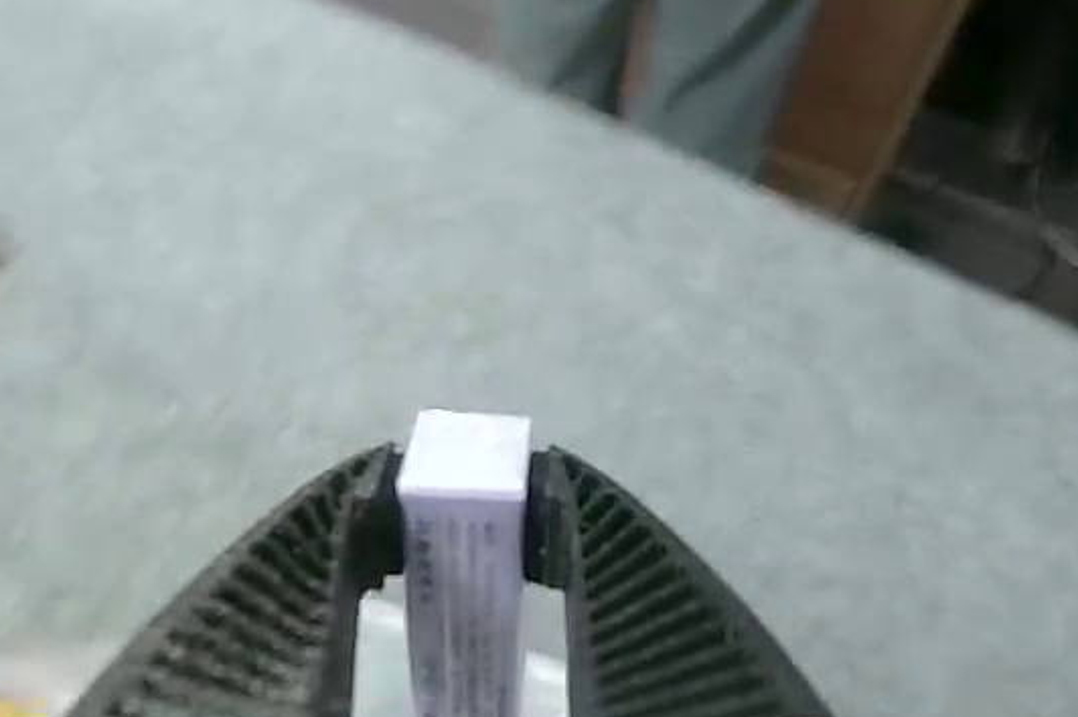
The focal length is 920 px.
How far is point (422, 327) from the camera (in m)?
0.435
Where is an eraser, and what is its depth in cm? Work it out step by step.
Position in the image: (463, 667)
Endpoints: (406, 604), (521, 608)
Span in the image = sqrt((521 - 406)**2 + (608 - 604)**2) = 115 px
Real span ~ 1.7 cm
Distance from the camera = focal length * real span / span in the image = 920 * 1.7 / 115 = 13.6 cm
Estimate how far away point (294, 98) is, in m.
0.521
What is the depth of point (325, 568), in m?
0.105
